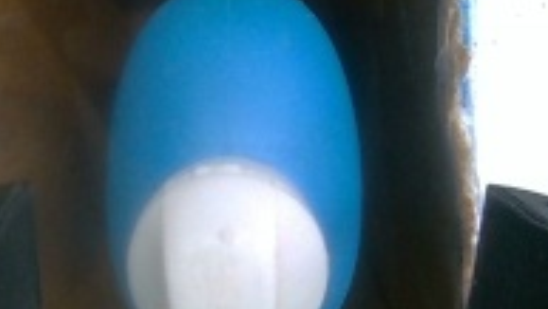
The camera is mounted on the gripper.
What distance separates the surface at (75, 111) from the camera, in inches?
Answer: It's roughly 7.1 in from the lens.
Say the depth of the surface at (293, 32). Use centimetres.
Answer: 12.5 cm from the camera.
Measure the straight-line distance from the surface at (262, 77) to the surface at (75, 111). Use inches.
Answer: Just about 3.4 in.
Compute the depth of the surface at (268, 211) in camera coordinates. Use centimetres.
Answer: The camera is 9.3 cm from the surface at (268, 211).
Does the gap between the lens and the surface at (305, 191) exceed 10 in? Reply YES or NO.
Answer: NO
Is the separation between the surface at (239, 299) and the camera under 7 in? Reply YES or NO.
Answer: YES
